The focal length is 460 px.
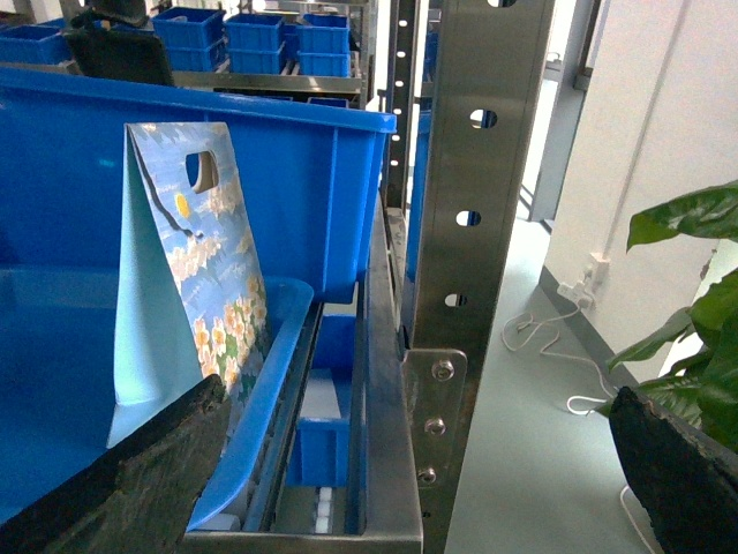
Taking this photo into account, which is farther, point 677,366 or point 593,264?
point 593,264

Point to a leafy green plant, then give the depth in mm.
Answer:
(717, 305), 814 mm

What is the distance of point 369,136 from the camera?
1.200ft

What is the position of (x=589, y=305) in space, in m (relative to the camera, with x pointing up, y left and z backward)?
(-0.062, -0.763, -1.674)

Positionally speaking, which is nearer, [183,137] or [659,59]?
[183,137]

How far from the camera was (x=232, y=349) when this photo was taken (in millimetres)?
251

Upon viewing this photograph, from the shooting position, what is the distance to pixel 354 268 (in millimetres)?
414

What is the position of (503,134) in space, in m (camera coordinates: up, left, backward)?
(0.072, -0.058, -0.216)

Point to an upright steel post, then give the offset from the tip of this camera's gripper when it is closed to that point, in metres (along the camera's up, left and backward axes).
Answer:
(477, 231), offset (0.052, -0.042, -0.139)

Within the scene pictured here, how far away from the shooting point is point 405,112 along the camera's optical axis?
0.82m

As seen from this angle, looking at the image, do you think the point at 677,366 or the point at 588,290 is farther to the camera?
the point at 588,290

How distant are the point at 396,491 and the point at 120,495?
0.15 m

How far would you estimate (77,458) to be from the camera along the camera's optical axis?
0.789 ft

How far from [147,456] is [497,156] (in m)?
0.20

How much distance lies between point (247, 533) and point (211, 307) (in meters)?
0.10

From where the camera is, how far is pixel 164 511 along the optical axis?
7.6cm

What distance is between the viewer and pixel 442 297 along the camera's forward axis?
0.852ft

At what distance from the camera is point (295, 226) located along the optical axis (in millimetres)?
386
